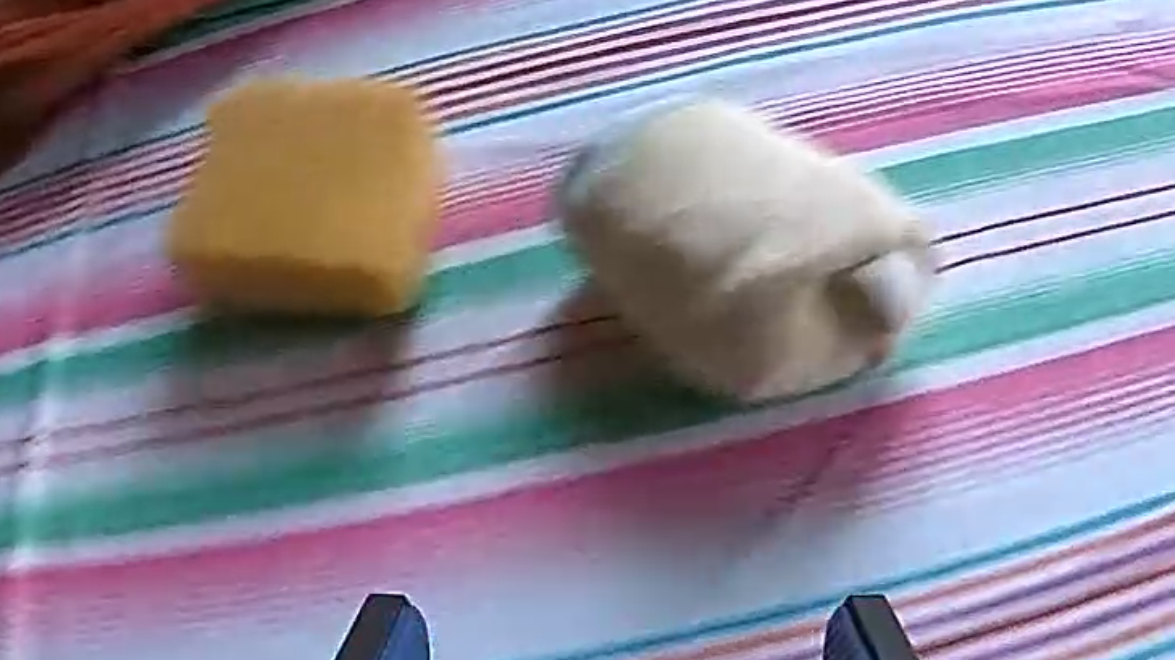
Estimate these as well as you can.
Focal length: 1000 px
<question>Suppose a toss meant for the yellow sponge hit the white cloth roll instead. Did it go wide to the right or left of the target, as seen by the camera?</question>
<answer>right</answer>
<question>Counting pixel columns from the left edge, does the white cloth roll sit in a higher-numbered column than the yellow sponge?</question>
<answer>yes</answer>
